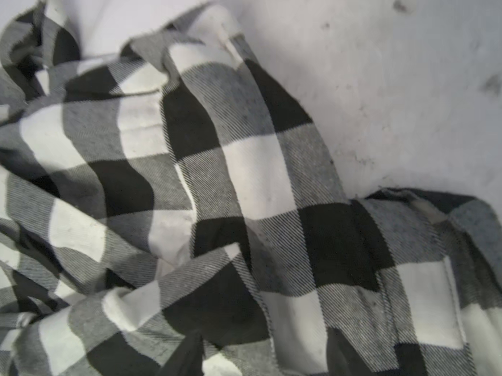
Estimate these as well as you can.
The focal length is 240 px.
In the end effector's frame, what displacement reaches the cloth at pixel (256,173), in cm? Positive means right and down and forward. [-0.1, -4.5, 5.5]
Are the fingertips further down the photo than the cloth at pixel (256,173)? yes
